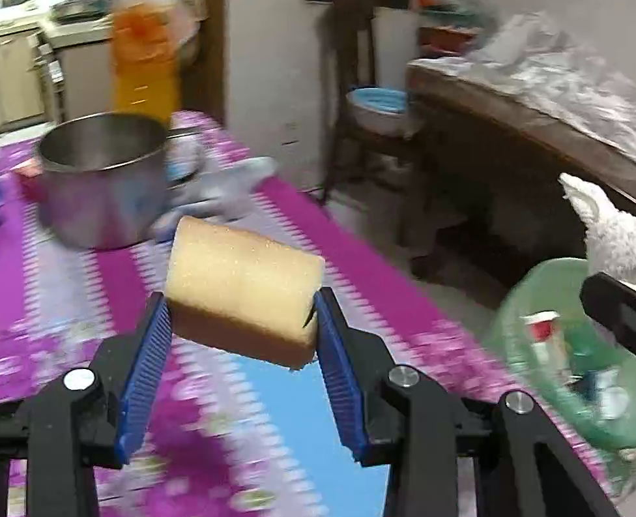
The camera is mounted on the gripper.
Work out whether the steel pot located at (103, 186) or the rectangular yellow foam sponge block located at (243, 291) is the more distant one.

the steel pot

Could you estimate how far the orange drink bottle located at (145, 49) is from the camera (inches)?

approx. 16 in

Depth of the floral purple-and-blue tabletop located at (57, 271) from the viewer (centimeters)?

approx. 30 cm

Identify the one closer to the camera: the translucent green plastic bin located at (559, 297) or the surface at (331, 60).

the translucent green plastic bin located at (559, 297)

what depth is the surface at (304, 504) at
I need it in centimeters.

approx. 20 cm

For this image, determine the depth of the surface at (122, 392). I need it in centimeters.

approx. 7 cm

